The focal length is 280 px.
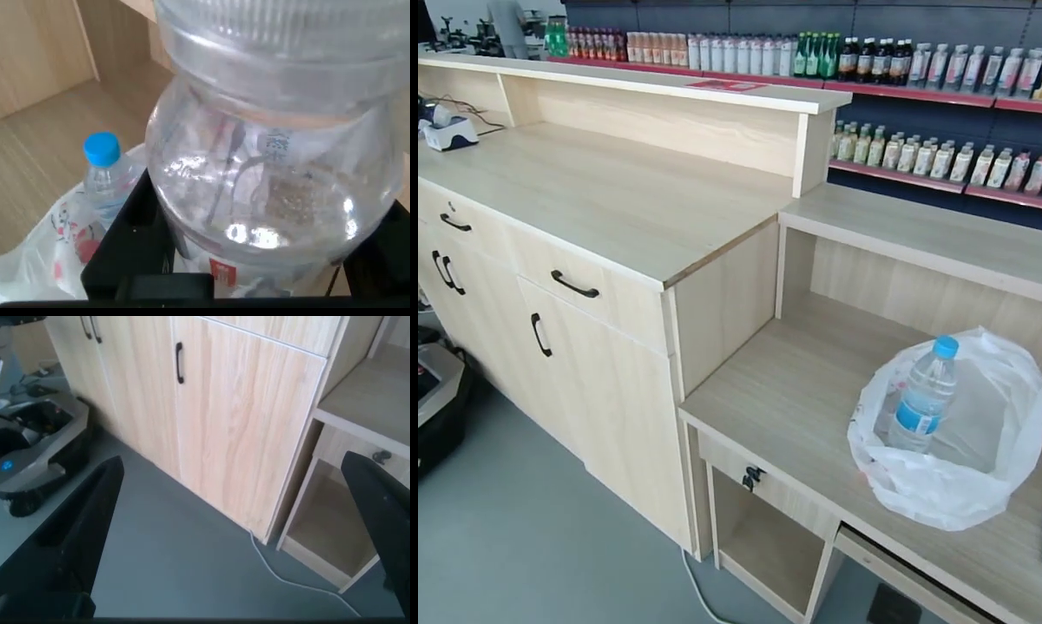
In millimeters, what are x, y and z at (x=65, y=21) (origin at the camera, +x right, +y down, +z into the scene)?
(-241, -229, 492)

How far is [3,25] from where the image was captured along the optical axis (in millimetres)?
444

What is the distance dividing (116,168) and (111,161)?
0.010 metres

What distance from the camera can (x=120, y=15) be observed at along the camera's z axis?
53.6 cm

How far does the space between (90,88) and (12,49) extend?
144mm

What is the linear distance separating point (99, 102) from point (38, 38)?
0.143m

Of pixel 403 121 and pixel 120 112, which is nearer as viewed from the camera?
pixel 403 121

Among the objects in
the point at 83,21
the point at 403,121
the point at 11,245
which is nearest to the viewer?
the point at 403,121

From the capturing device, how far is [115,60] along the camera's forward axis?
58.7 cm

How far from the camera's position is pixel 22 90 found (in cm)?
52.0

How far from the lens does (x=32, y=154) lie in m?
0.487

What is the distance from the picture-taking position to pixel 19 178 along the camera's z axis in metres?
0.461

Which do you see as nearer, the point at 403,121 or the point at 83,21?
the point at 403,121

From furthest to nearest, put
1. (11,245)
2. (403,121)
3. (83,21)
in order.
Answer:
(83,21), (11,245), (403,121)

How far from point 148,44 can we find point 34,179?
353 mm

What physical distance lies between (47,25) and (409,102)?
54.0 centimetres

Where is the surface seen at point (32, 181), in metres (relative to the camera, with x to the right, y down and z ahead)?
(-0.273, 0.044, 0.457)

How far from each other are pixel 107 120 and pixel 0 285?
329mm

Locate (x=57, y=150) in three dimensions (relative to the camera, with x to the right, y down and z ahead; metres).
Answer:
(-0.255, -0.007, 0.494)

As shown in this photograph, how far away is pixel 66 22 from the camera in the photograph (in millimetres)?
494

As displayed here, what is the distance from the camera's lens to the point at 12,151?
0.490m

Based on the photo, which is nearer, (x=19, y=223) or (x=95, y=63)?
(x=19, y=223)

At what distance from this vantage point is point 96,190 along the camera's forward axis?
0.257 meters
